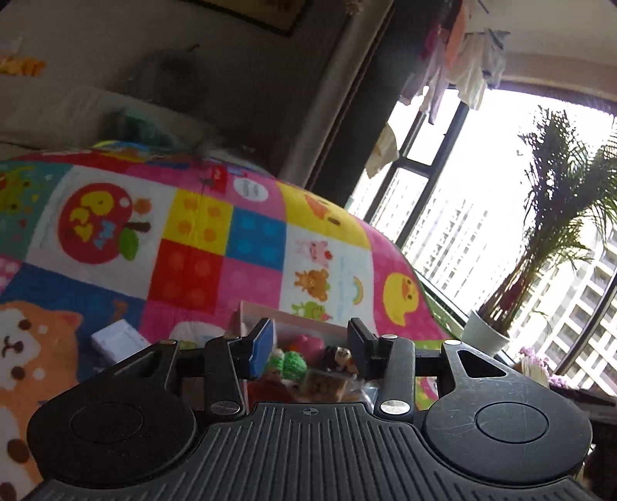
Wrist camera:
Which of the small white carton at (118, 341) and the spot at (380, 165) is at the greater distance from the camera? spot at (380, 165)
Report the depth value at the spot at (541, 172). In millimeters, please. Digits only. 1299
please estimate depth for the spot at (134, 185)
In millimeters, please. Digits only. 383
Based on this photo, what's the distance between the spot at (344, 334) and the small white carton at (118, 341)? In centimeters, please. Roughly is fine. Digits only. 27
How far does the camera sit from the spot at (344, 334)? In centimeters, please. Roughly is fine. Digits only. 37
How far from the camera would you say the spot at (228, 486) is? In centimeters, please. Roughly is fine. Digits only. 4
